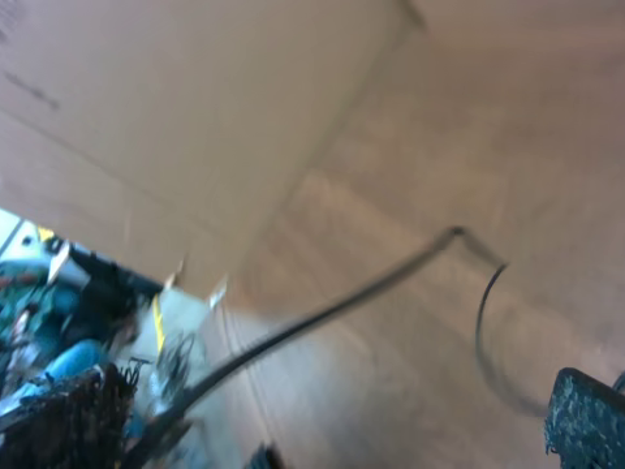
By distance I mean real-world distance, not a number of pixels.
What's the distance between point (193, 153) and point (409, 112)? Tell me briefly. Straight-line distance, point (193, 153) to point (409, 112): 414 mm.
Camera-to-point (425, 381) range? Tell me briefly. In camera coordinates, point (425, 381) has a depth of 474 mm.
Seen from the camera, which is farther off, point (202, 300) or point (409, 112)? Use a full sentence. Looking at point (202, 300) and point (409, 112), the one further back is point (202, 300).
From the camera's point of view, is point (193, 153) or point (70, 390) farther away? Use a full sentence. Of the pair point (70, 390) and point (193, 153), the one farther out is point (193, 153).
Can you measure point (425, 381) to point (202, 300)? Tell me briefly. The Euclidean distance from point (425, 381) to point (202, 300) measures 593 mm.
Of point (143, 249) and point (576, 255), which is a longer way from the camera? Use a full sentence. Of point (143, 249) and point (576, 255), the more remote from the camera is point (143, 249).
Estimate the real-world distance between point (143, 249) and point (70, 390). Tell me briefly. distance from point (143, 249) to point (70, 390) is roughly 823 mm
